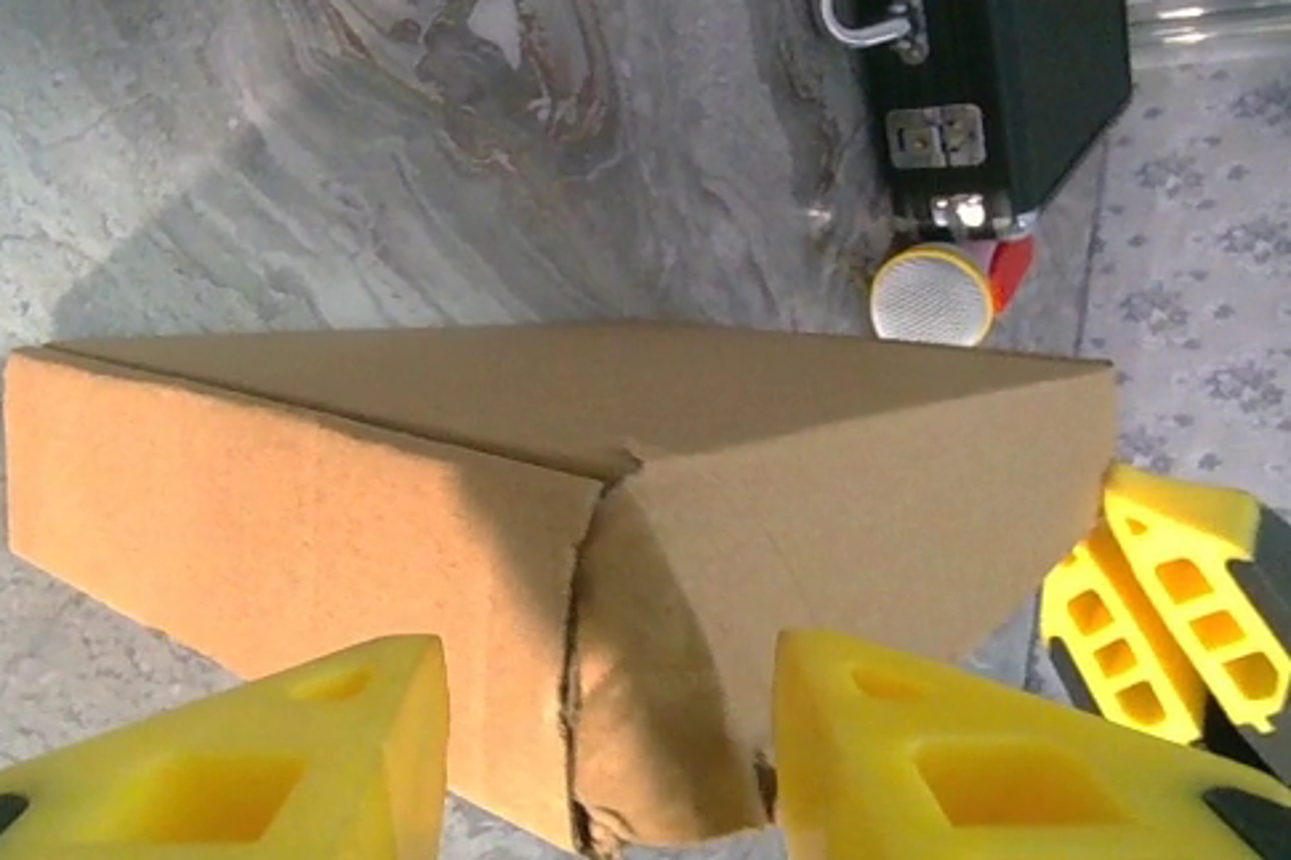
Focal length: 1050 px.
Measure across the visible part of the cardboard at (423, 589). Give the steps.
Actual size ≈ 16.7 cm
Endpoints: (83, 589), (1031, 589)
Size in pixels = 1031 - 83 = 948 px
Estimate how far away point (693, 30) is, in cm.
36.2
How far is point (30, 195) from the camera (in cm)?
19.6
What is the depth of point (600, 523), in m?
0.10
